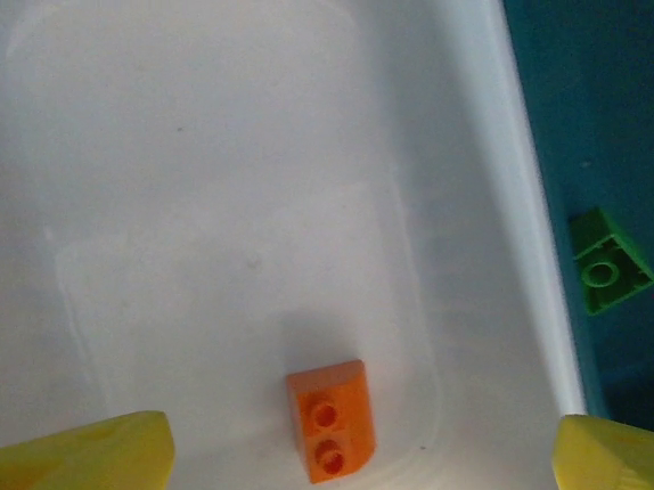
Estimate the straight-line distance from the gripper tips to the orange brick near (329,421). I need it in cm.
About 5.9 cm

I'm aiming for the single green brick near (606,260): left or right from here?
Right

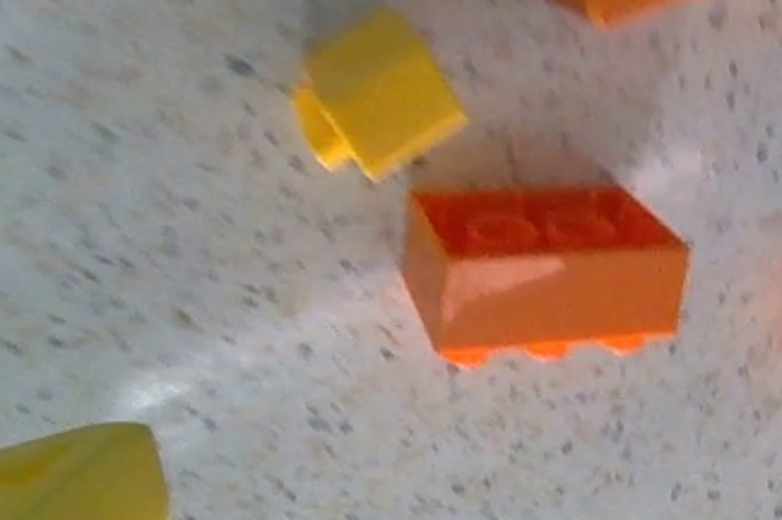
Estimate the straight-line distance from the gripper tips to the small orange-red plastic brick. I need it in cm.
About 7.4 cm

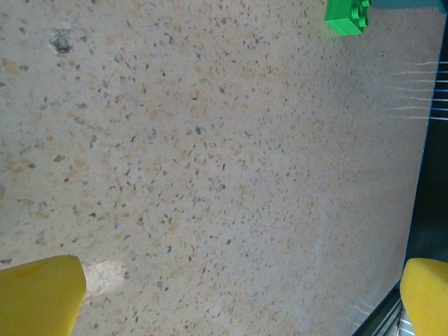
Estimate the straight-line distance from the gripper tips to the loose green lego. I need it in cm.
About 21.6 cm

